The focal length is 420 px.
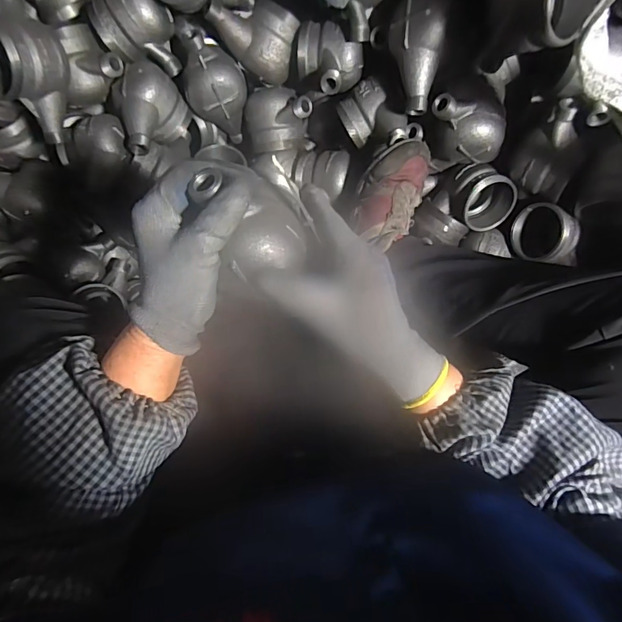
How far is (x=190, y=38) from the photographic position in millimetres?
540

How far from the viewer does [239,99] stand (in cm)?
59.3

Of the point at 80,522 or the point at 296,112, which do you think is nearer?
the point at 80,522

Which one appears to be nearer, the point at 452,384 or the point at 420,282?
the point at 452,384

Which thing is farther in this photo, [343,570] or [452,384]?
[452,384]

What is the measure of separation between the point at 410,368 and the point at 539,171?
0.370 meters

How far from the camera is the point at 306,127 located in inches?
26.08

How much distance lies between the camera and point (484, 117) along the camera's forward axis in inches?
20.13

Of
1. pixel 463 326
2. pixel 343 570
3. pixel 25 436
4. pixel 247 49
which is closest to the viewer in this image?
pixel 343 570

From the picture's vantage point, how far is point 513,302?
406 mm

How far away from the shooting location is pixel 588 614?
175mm

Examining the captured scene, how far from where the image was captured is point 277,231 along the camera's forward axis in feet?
1.029

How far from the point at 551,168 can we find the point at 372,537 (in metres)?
0.490

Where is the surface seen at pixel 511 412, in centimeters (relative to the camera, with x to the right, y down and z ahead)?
(15.1, 7.7, 31.2)

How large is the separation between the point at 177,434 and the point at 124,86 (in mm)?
474

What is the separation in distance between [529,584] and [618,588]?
0.044 metres

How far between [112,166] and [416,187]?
0.389m

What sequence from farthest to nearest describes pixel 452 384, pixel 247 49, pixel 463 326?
1. pixel 247 49
2. pixel 463 326
3. pixel 452 384

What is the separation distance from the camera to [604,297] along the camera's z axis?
35.8 cm

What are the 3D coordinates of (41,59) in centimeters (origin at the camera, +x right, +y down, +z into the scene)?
(-29.4, -27.2, 48.4)

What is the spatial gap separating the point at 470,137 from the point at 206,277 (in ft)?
1.305

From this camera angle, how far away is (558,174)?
521 millimetres

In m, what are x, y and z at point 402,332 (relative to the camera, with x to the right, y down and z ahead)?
(0.069, 0.017, 0.316)
